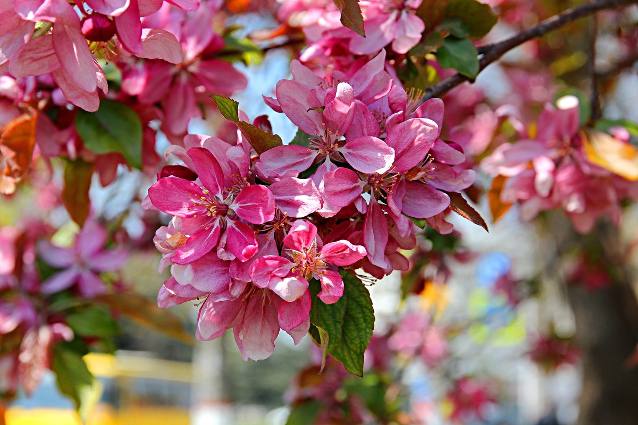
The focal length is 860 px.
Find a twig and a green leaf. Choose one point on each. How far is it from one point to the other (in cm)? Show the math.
Twig: pixel (592, 70), depth: about 46.4 cm
Green leaf: pixel (355, 325), depth: about 30.4 cm
Difference across the image: about 17.8 cm
Depth difference = 46.4 - 30.4 = 16.0 cm
Distance = sqrt(difference across the image^2 + depth difference^2) = sqrt(17.8^2 + 16.0^2) = 23.9 cm
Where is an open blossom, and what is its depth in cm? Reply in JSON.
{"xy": [212, 208], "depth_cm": 29.1}
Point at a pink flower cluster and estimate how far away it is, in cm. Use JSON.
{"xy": [301, 203], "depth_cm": 28.6}
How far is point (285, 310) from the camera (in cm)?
28.8
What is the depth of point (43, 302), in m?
0.49
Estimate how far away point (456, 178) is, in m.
0.31
